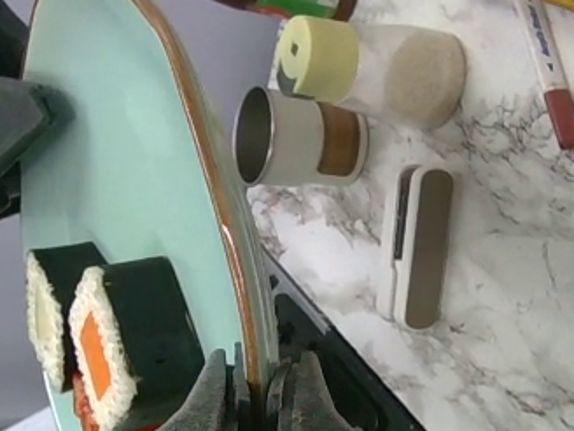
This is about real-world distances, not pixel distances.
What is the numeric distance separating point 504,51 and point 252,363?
0.342 m

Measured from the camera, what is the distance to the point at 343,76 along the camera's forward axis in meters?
0.409

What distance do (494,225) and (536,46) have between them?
102mm

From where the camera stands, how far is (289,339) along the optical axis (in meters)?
0.611

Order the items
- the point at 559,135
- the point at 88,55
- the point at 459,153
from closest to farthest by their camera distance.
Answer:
the point at 88,55 → the point at 559,135 → the point at 459,153

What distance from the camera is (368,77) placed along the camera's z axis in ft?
1.363

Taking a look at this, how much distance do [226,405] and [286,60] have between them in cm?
34.0

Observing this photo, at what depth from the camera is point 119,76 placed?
0.649 ft

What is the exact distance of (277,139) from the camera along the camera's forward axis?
1.623ft

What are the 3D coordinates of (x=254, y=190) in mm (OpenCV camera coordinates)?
(-34, -26, 732)

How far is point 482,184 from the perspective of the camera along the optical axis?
41.7cm

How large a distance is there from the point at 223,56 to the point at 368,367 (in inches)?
15.01

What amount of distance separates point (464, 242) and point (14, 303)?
535 millimetres

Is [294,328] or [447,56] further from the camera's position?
[294,328]

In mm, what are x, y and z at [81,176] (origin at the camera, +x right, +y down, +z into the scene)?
(-71, -13, 239)

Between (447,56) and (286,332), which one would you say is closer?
(447,56)

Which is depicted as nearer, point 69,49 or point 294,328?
point 69,49

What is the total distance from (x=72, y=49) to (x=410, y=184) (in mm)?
264

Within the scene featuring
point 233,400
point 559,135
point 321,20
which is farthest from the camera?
point 321,20

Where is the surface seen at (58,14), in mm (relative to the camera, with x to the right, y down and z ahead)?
(-67, -59, 209)

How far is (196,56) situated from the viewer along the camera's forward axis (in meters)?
0.732

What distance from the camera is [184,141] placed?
0.576 ft

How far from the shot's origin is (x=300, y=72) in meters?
0.405
